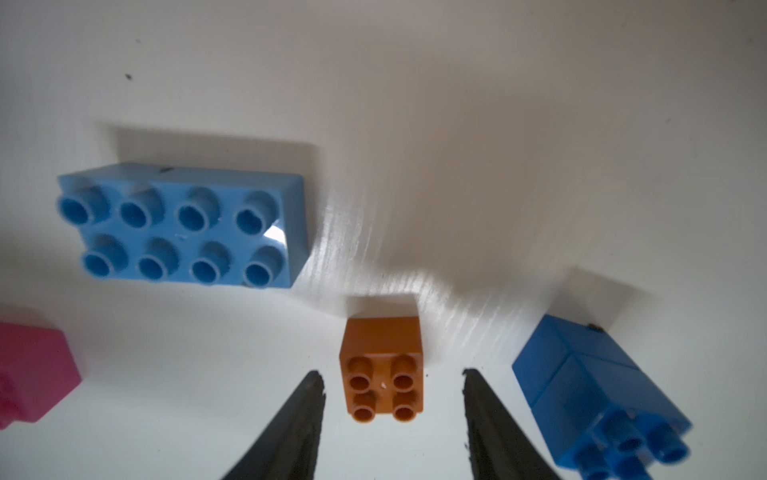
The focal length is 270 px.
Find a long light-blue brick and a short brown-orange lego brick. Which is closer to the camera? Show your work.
Long light-blue brick: at (183, 228), depth ≈ 8.0 cm
Short brown-orange lego brick: at (382, 369), depth ≈ 10.3 cm
Compare the depths: 8.0 < 10.3
Answer: long light-blue brick
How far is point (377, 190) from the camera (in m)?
0.097
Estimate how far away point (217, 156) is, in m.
0.092
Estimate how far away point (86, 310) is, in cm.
11.3
